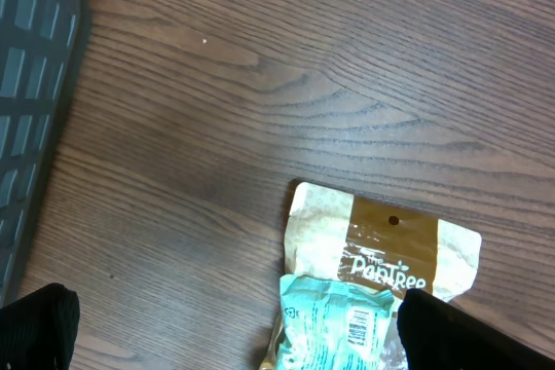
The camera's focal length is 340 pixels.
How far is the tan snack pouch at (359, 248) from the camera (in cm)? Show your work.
True size ≈ 14.7 cm
Endpoints: (287, 228), (473, 281)
Size in the image = √((473 − 287)² + (281 − 228)²) = 193 px
Depth = focal length × true size ÷ size in the image = 340 × 14.7 ÷ 193 = 25.9 cm
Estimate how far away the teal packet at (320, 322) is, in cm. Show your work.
True size ≈ 7.4 cm
Endpoints: (283, 321), (388, 326)
Size in the image = √((388 − 283)² + (326 − 321)²) = 105 px
Depth = focal length × true size ÷ size in the image = 340 × 7.4 ÷ 105 = 24.0 cm
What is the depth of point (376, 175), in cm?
26.5
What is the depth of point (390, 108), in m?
0.255
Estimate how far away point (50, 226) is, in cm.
29.1
